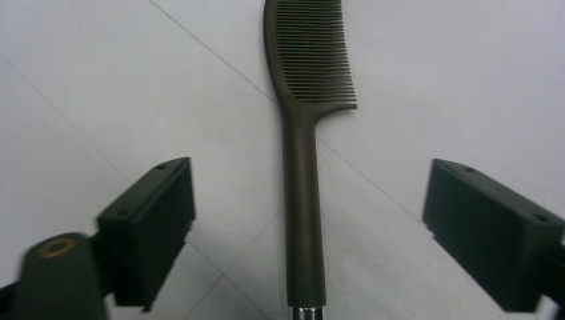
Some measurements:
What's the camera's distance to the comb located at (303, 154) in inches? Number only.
6.2

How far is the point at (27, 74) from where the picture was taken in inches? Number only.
7.2

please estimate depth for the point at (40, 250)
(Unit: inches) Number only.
2.4

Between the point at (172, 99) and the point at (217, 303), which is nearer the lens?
point at (217, 303)

